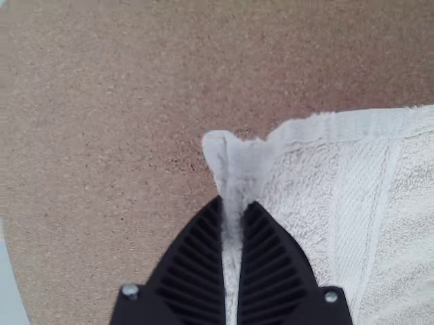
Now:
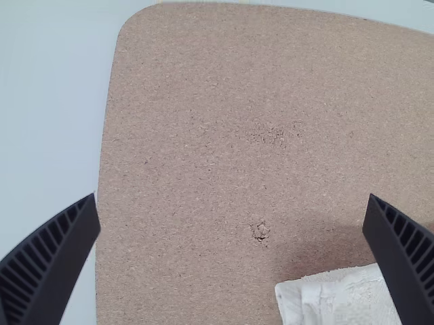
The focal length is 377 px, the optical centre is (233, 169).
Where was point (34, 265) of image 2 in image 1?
on the gripper
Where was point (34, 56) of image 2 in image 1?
out of view
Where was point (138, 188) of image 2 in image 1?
[45, 248]
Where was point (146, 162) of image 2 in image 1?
[45, 214]
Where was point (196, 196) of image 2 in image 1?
[112, 254]
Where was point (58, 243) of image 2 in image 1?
on the gripper
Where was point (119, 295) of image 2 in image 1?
out of view
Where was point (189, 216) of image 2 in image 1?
[109, 278]
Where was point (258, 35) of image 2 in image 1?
out of view
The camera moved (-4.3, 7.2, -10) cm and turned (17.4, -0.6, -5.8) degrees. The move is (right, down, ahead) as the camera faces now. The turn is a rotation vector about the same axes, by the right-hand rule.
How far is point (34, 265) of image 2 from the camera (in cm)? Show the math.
Same point in image 1: it moves with the camera, so can't triangulate
Estimated depth ~ 8.4 cm
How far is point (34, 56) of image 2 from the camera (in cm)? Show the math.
Same point in image 1: out of view, so can't triangulate
Estimated depth ~ 27.9 cm
